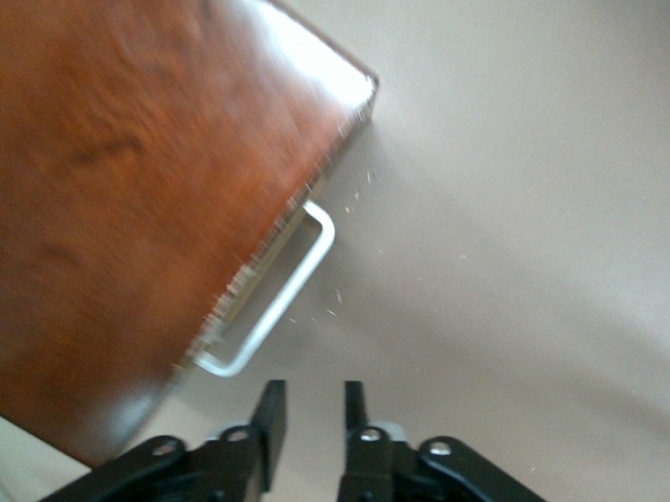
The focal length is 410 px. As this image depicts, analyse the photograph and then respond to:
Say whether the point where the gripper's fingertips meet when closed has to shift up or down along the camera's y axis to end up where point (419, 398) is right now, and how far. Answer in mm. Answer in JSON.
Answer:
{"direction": "down", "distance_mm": 116}

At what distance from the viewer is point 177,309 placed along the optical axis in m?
0.27

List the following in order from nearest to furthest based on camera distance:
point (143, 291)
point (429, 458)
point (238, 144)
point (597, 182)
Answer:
point (429, 458), point (238, 144), point (143, 291), point (597, 182)

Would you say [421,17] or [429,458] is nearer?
[429,458]

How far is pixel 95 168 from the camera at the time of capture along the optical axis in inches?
9.83

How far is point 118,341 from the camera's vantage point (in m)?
0.28

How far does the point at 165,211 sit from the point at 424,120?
292 millimetres

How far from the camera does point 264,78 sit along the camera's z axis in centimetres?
23.4

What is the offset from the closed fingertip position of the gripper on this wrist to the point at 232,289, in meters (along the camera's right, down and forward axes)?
(-0.058, -0.040, 0.101)

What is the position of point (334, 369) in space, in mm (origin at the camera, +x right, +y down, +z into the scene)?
(-5, 141, 499)

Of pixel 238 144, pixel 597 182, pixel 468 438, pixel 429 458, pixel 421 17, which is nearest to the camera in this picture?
pixel 429 458

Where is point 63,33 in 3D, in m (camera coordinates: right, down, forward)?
(-0.159, -0.128, 0.233)

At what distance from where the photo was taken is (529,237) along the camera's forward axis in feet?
1.49

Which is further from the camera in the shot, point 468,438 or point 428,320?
point 468,438

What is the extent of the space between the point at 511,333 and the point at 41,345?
0.46 meters

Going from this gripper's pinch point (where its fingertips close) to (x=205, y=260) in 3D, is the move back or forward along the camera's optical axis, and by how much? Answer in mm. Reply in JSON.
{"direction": "forward", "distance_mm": 95}

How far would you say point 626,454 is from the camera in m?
0.51

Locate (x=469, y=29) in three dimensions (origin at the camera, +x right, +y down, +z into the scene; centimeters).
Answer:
(13.4, -23.1, 41.1)

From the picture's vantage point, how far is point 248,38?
0.23 metres

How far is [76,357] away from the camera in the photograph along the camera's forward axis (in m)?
0.28

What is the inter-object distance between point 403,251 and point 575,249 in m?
0.19

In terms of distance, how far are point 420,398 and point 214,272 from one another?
0.35 meters

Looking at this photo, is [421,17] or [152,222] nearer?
[152,222]

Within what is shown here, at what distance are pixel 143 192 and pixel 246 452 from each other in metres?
0.19

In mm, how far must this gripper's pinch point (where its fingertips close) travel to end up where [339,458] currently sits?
415

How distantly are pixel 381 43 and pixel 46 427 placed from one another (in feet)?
1.47

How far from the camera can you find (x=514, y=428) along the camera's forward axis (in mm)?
507
